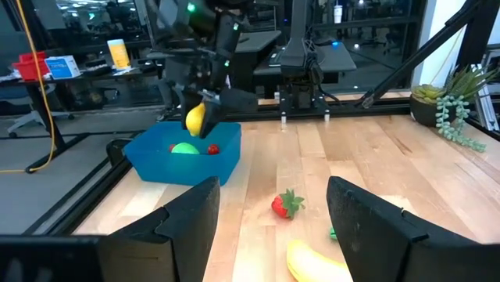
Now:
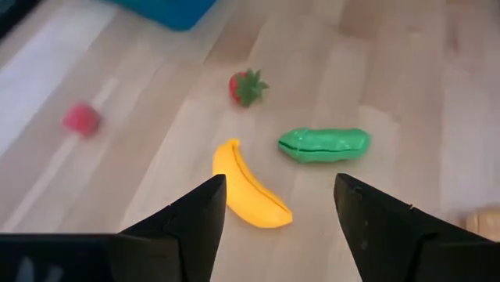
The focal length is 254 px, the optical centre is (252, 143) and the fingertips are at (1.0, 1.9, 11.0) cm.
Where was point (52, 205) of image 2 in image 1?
out of view
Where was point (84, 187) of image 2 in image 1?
out of view
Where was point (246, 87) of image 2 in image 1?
[288, 202]
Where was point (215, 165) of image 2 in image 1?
[292, 258]
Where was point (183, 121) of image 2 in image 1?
[247, 241]
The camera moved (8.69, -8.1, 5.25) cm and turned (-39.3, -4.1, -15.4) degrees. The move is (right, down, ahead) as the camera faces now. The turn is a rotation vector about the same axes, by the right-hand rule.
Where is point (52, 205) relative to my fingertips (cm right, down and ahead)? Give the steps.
Same point in image 1: out of view, so can't triangulate
Depth by eye ≈ 22.3 cm
Right of the camera ≈ -17.8 cm
Down from the camera ≈ 5.5 cm
Offset = (right, down, depth) − fingertips = (-17.8, 5.5, 22.3) − (1.0, 1.9, 11.0) = (-18.8, 3.6, 11.3) cm
Between the fingers? no
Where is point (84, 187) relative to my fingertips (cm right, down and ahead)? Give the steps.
Same point in image 1: out of view, so can't triangulate
Depth by eye ≈ 23.2 cm
Right of the camera ≈ -15.5 cm
Down from the camera ≈ 4.1 cm
Offset = (right, down, depth) − fingertips = (-15.5, 4.1, 23.2) − (1.0, 1.9, 11.0) = (-16.5, 2.2, 12.2) cm
Between the fingers? no
